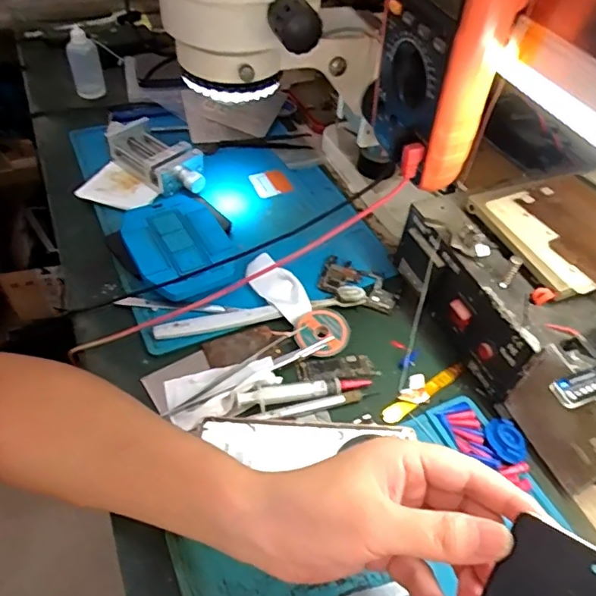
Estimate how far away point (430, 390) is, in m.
0.422
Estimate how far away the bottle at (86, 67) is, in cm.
65.7
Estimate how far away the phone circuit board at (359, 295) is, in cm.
49.4
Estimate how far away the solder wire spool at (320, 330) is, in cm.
44.9
